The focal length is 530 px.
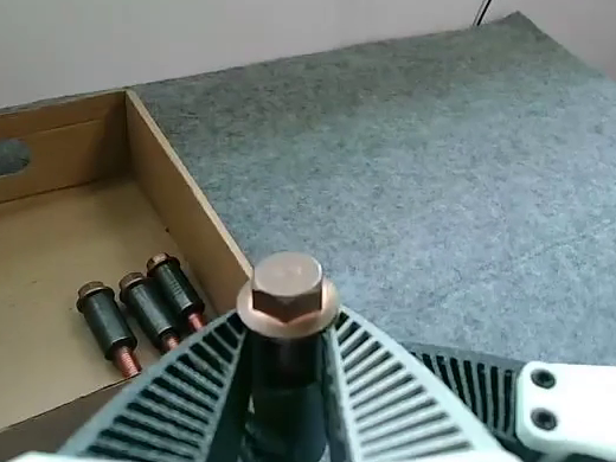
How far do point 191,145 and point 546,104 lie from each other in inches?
14.36

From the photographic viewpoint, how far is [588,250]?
1.319 feet

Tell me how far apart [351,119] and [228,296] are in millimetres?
257

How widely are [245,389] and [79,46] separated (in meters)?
0.386

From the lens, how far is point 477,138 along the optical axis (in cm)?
49.1

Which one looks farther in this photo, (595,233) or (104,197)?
(595,233)

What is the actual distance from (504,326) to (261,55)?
33.7 centimetres

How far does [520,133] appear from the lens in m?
0.506

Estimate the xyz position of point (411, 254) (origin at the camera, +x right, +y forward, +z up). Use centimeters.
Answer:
(7.3, 37.5, -1.6)

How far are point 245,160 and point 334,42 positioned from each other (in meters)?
0.207

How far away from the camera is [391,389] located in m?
0.095

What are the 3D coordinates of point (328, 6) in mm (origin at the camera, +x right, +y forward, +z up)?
(20, 521, 218)

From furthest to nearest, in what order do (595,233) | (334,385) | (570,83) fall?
1. (570,83)
2. (595,233)
3. (334,385)

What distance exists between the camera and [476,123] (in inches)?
19.99

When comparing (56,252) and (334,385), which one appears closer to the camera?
(334,385)

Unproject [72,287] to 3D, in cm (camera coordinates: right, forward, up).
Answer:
(-13.8, 31.3, -3.3)

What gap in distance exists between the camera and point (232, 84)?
50.0 cm

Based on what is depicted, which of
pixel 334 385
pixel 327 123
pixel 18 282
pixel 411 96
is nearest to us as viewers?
pixel 334 385

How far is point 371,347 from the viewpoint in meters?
0.107

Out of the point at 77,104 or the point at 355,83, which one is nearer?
the point at 77,104

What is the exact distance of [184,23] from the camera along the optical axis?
45.1cm

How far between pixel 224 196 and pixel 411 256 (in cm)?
14.1

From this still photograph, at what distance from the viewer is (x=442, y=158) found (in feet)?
1.515
